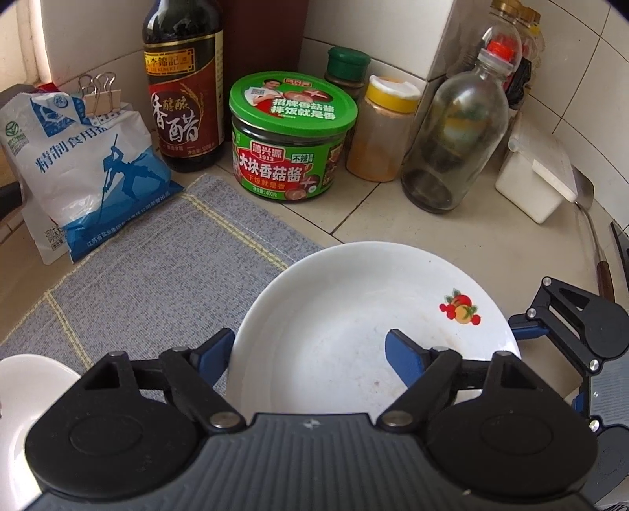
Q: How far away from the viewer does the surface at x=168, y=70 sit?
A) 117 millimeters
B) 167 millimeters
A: B
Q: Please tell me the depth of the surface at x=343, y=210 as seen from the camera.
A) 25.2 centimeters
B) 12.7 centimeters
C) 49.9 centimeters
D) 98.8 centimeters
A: A
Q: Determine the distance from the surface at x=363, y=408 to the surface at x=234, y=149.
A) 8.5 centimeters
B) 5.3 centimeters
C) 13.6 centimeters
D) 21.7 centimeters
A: D
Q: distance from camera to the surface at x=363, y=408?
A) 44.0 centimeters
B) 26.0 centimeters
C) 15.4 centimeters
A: C
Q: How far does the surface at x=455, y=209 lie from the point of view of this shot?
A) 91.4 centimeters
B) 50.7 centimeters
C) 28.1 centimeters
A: C
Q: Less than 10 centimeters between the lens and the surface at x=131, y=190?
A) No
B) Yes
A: A
